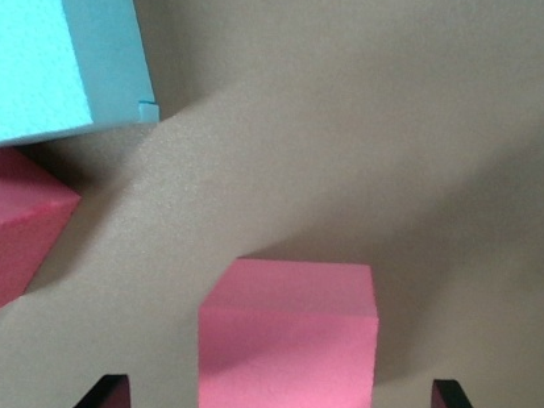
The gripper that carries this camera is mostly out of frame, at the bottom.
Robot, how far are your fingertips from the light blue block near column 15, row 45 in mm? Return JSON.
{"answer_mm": 138}
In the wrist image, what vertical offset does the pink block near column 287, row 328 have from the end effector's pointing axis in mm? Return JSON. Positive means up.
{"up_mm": 24}
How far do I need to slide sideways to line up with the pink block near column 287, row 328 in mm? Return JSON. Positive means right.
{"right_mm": 2}
